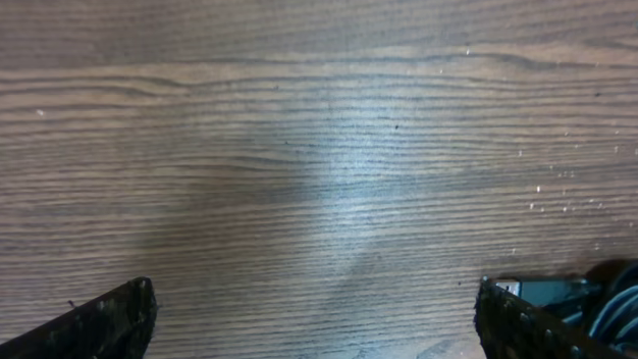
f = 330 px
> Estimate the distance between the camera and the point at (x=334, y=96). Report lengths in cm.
18.1
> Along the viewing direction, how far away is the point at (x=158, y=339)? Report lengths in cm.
17.0
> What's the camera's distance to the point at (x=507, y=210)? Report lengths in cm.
18.5
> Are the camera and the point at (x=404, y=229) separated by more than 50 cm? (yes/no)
No
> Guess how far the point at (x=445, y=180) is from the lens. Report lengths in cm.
18.3
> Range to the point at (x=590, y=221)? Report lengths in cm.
18.8
